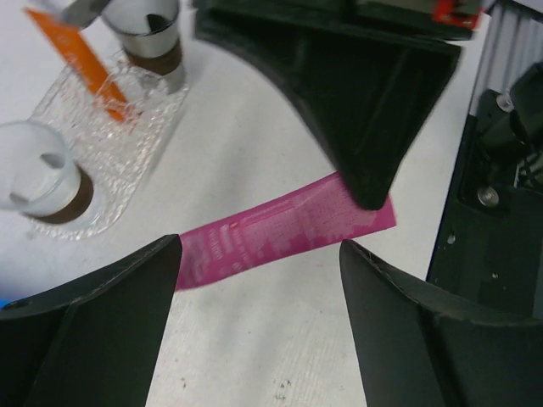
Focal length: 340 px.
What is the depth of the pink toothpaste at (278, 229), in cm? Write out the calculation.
Actual size ≈ 3.0 cm
Edge pixels: (270, 201), (287, 256)
Size in pixels = √((287 − 270)² + (256 − 201)²) = 58 px
Depth = focal length × actual size ÷ size in pixels = 340 × 3.0 ÷ 58 = 17.6 cm
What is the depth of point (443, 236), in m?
0.425
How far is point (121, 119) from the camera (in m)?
0.418
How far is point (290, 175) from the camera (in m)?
0.428
